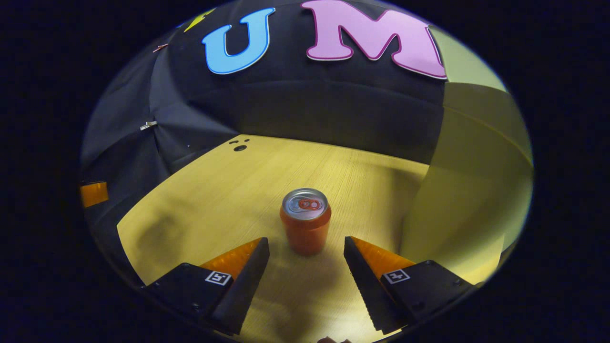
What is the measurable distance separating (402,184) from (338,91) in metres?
0.329

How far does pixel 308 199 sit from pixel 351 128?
1.166 ft

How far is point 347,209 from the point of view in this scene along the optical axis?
0.300m

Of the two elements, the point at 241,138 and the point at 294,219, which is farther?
the point at 241,138

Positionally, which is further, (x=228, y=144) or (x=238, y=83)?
(x=228, y=144)

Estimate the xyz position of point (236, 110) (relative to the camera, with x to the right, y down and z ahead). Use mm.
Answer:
(-279, -305, 526)

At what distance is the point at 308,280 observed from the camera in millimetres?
182

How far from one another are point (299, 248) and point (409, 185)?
1.096ft

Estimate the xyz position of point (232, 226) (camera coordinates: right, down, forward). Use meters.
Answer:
(-0.146, 0.115, 0.272)

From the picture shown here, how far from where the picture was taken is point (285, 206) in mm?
169

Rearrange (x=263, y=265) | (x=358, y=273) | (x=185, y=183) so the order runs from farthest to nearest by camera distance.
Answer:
(x=185, y=183), (x=263, y=265), (x=358, y=273)

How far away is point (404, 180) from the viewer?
1.179ft

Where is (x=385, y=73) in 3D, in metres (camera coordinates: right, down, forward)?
(0.192, -0.276, 0.243)

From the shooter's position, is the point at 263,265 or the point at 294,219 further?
the point at 294,219

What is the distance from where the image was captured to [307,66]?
303 mm

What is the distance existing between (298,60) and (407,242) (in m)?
0.515

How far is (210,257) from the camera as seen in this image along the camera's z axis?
0.210 m

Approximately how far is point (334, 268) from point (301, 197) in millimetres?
146

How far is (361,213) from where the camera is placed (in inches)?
11.29

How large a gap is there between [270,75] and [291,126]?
0.749ft

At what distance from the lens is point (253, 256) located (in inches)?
4.07

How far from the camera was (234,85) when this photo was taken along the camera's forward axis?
0.412 meters

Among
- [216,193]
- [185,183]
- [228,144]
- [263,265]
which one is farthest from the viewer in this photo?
[228,144]
